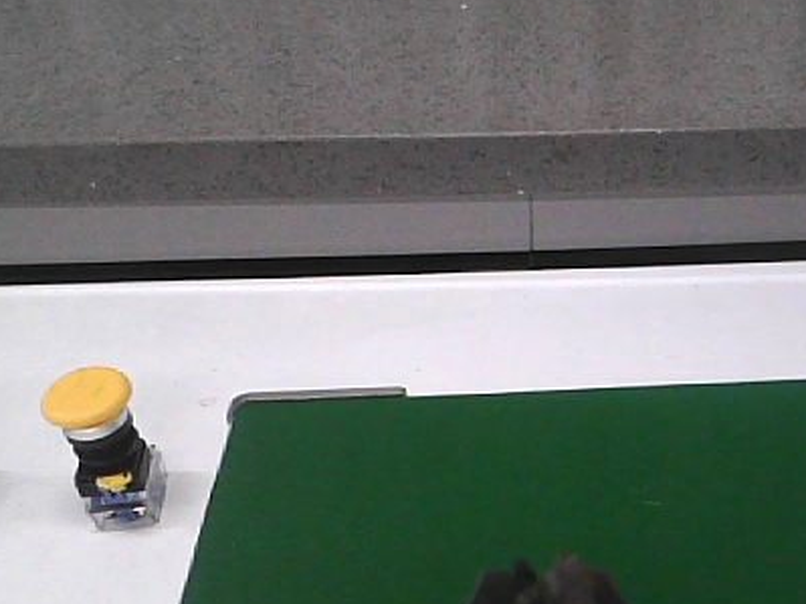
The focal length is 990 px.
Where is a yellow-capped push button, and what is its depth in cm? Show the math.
Location: (87, 396)
Edges: (45, 397), (130, 397)
Size in the image = 130 - 45 = 85 px
Real size ≈ 3.6 cm
Distance = focal length × real size / size in the image = 990 × 3.6 / 85 = 41.9 cm
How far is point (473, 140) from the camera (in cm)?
57.0
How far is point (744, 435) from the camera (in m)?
0.42
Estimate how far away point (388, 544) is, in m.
0.39
